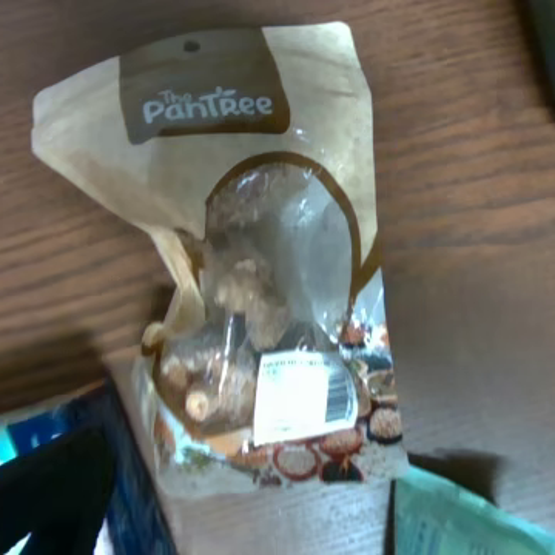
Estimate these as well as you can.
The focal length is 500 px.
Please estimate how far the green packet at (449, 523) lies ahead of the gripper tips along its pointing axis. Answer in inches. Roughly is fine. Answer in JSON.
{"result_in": 3}
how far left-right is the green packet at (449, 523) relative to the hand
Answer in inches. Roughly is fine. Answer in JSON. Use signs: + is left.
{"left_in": -2}
